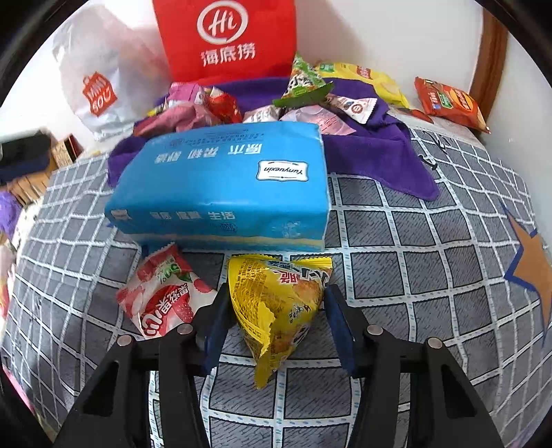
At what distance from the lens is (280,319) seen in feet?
0.270

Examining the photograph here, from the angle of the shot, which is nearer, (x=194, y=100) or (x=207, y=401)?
(x=207, y=401)

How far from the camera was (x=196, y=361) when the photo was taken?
6.1 cm

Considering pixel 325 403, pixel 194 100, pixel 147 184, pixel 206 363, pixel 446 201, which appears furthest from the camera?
pixel 194 100

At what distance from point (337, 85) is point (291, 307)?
1.099 feet

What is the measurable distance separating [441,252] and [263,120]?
22.1 centimetres

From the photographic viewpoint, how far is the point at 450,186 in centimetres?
16.8

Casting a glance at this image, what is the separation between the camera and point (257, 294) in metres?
0.087

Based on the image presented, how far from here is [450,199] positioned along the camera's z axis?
0.525 feet

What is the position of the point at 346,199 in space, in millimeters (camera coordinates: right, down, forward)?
(56, -29, 171)

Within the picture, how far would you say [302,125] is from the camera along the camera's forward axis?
137 mm

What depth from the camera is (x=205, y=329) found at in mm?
75

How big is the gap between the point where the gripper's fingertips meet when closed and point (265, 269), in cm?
3.7

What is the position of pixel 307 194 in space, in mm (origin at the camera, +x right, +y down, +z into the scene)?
(14, -19, 104)

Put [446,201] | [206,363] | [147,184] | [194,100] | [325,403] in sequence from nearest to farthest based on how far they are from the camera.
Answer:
[206,363], [325,403], [147,184], [446,201], [194,100]

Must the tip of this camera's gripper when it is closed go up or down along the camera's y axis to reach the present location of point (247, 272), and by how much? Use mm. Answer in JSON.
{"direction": "up", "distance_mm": 19}

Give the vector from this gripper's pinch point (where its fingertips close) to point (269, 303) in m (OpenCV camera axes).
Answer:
(-0.005, -0.008, -0.046)

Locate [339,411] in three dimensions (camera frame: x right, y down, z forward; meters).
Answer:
(0.033, 0.099, 0.084)

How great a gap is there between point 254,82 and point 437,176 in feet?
0.995

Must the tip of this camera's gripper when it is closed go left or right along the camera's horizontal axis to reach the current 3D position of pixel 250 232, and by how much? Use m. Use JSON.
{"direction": "left", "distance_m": 0.018}

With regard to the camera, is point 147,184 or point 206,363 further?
point 147,184

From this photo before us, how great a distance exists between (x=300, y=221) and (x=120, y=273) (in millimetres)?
157

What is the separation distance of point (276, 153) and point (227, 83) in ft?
0.926

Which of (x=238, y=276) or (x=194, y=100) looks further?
(x=194, y=100)

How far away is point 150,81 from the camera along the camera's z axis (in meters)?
0.266

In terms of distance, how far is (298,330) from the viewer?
9.2 cm

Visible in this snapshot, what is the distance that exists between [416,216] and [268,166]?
0.134 metres
